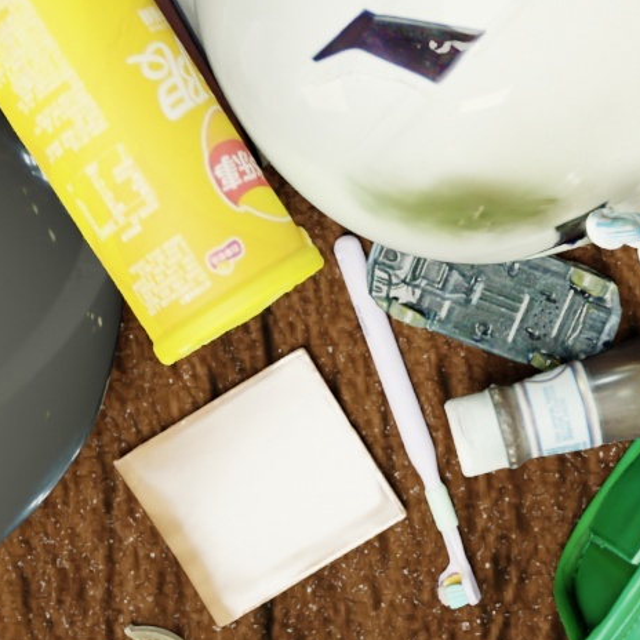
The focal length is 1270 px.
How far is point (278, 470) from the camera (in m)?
0.619
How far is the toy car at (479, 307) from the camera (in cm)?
58.8
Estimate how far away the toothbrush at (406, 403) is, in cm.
61.4
